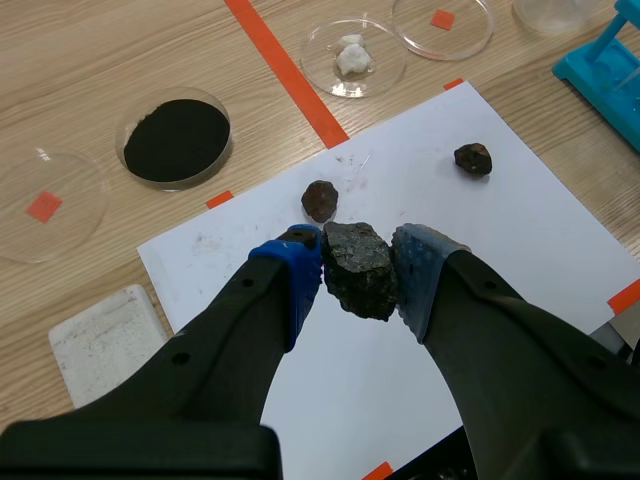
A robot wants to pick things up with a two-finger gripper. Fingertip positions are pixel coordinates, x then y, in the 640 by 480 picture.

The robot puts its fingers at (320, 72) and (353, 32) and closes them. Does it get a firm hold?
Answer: No

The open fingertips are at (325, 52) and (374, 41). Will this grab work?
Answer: Yes

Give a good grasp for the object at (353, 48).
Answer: [[329, 83], [374, 36]]

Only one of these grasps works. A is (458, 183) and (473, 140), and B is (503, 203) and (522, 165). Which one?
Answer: A

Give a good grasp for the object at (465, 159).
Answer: [[457, 189], [485, 137]]

